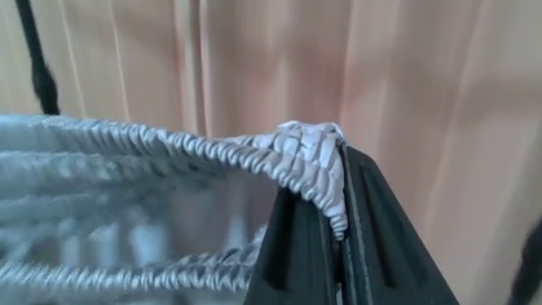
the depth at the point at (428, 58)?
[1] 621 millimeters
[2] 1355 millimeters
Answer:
[1]
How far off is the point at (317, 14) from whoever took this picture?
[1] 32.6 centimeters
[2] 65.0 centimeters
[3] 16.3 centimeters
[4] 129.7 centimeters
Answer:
[2]
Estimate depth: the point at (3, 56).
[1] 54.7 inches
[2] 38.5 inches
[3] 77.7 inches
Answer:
[2]
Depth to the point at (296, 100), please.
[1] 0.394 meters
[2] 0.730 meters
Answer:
[2]
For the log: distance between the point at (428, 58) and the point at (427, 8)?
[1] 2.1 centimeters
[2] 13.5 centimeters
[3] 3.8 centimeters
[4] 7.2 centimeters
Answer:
[4]
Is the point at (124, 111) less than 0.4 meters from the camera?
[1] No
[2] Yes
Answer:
[1]
